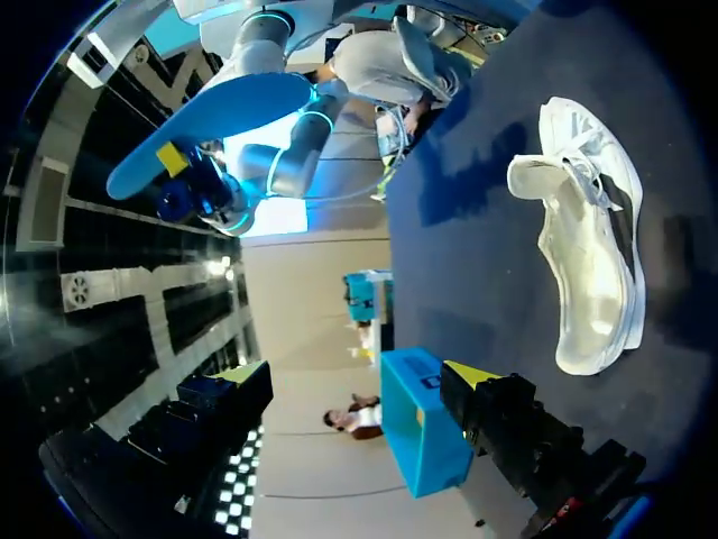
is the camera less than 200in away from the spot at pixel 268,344 yes
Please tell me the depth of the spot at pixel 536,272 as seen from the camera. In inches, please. approx. 10.8in
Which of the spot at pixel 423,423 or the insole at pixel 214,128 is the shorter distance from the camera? the insole at pixel 214,128
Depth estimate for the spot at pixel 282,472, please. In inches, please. approx. 59.7in
